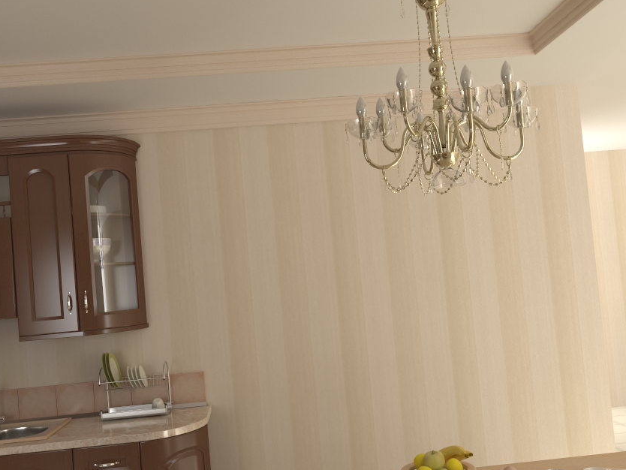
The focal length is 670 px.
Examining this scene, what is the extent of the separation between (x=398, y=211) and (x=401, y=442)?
131cm

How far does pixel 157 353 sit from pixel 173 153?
1.12 metres

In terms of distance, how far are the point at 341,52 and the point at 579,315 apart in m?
2.05

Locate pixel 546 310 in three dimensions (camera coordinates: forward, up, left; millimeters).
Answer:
(3879, -437, -1347)

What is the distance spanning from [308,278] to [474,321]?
985mm

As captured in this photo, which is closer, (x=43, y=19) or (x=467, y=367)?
(x=43, y=19)

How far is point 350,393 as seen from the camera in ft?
12.3

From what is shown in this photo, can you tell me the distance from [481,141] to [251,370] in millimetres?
1871

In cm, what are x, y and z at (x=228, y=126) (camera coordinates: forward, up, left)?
(377, 61, 48)

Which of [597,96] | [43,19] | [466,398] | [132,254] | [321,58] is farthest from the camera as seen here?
[597,96]

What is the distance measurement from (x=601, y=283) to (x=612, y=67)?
11.0 feet

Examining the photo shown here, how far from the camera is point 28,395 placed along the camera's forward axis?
356 cm

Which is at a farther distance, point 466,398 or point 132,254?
point 466,398

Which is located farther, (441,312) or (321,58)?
(441,312)

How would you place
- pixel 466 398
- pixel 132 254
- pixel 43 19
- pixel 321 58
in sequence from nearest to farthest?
pixel 43 19
pixel 321 58
pixel 132 254
pixel 466 398

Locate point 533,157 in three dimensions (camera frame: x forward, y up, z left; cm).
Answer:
(394, 45, -129)

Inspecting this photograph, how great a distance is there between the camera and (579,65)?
3.64 m

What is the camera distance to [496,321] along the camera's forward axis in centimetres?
385

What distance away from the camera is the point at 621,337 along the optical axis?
6.54m

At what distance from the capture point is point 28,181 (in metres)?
3.37

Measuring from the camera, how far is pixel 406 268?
3819 mm

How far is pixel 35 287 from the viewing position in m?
3.33

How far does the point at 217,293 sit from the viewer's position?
3707 mm
